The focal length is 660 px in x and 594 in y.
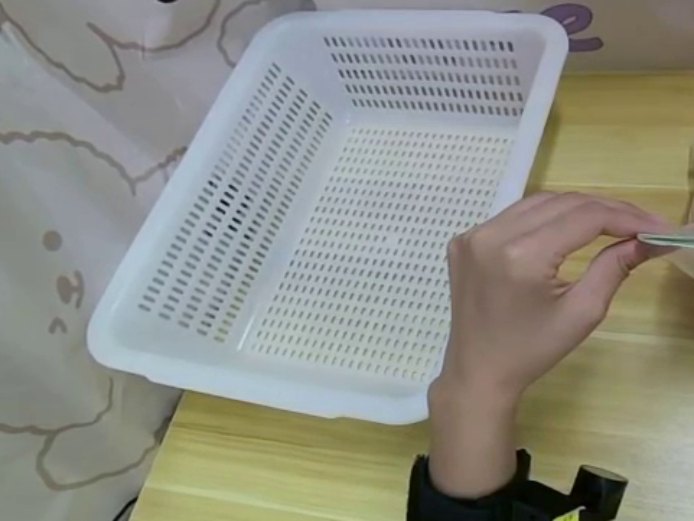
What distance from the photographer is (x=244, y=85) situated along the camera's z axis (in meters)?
0.582

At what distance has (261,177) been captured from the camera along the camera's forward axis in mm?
594

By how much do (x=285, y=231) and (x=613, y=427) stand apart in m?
0.333

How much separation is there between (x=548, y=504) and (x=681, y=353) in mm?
188

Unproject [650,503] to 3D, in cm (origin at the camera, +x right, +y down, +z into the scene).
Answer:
(18.6, 17.1, 37.6)

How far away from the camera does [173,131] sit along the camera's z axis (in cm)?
58.9

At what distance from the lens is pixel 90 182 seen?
518 millimetres

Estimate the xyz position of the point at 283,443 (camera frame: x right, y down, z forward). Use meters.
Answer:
(-0.046, 0.152, 0.520)

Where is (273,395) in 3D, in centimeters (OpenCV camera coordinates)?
(-4.2, 9.0, 42.0)

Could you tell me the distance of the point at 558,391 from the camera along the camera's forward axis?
44.2 cm

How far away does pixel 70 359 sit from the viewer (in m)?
0.491

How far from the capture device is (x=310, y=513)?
47.7 cm

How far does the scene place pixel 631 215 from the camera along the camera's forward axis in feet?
0.849

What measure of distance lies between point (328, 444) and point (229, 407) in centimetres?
9.1

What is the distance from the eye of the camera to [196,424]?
0.558 metres
